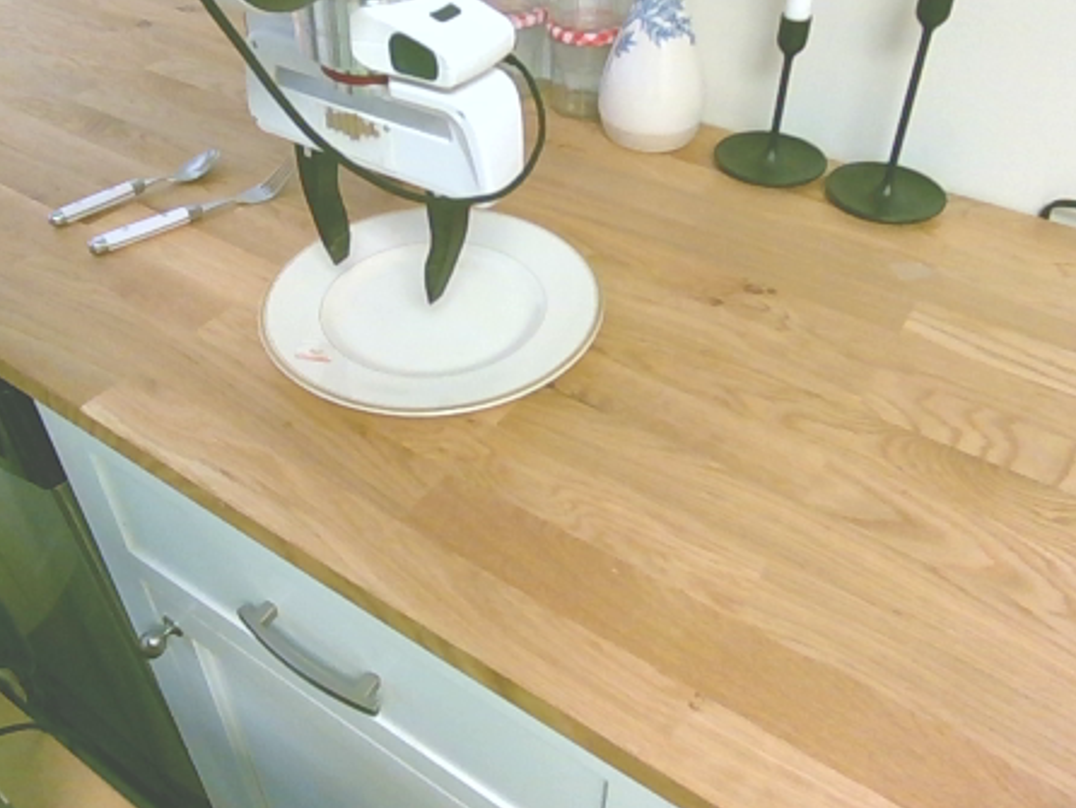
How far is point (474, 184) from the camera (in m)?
0.556
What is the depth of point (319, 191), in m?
0.651
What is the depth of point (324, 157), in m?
0.630
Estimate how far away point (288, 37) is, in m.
0.582
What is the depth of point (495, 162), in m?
0.546
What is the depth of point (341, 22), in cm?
51.7
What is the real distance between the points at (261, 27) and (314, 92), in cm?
5.1
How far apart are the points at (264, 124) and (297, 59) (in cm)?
6.8
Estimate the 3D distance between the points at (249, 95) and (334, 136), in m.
0.073
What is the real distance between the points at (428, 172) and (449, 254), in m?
0.070
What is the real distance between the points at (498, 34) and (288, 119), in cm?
16.7
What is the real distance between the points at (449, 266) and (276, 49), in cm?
17.5
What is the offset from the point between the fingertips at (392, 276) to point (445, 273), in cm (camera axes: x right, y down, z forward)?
4.1, 0.1, -4.0
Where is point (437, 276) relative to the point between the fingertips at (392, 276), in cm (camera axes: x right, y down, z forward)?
3.6, 0.3, -4.5
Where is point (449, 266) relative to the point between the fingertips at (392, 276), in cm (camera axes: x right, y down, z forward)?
4.4, -0.4, -3.9
